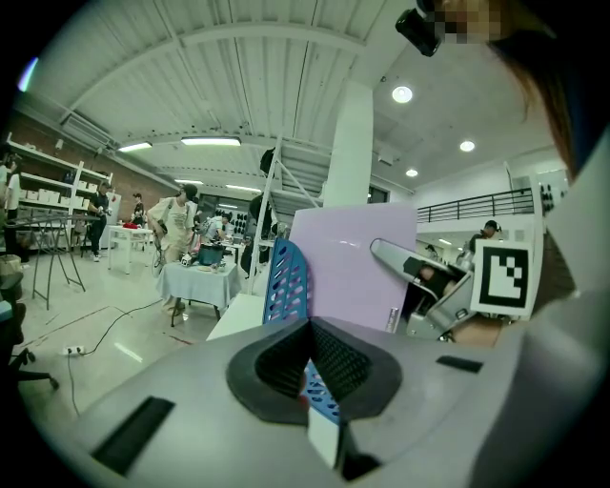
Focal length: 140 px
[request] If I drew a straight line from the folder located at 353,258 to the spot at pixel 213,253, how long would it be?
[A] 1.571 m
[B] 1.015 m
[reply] A
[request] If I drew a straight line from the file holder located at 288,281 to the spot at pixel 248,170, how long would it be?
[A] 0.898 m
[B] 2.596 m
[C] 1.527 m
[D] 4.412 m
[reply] D
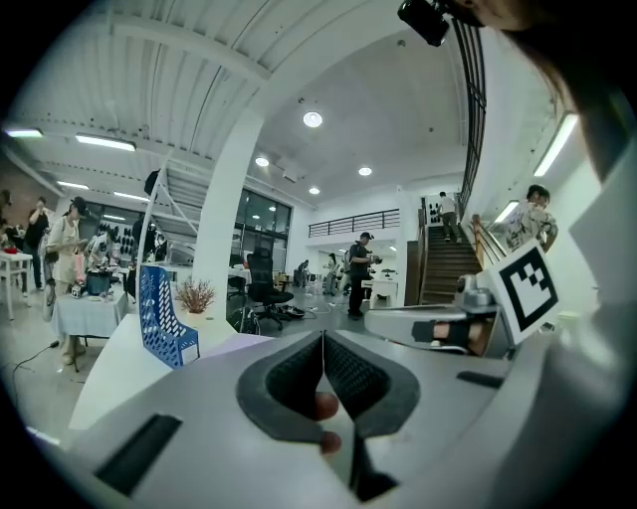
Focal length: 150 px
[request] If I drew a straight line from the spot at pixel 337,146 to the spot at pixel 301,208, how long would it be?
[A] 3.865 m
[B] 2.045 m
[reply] A
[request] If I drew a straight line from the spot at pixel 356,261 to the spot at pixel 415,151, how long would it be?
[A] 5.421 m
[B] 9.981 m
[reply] A
